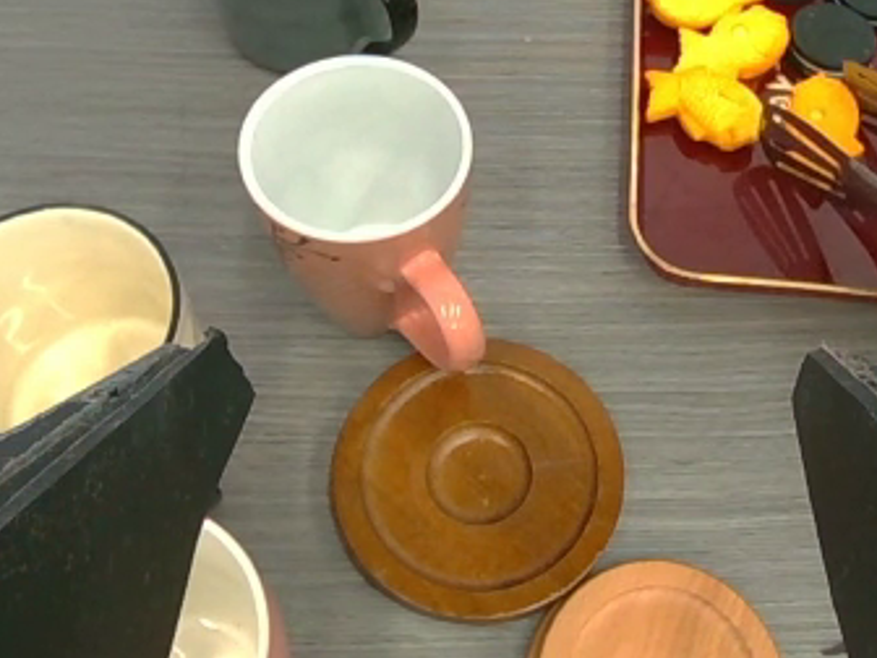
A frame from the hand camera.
the pink mug @ 358,139 longest visible dimension = 10.9 centimeters
grip width for the pink mug @ 358,139 = 6.7 centimeters
the pink mug @ 358,139 distance from lens = 40.6 centimeters
camera range to the cream mug @ 45,298 = 37.8 centimeters
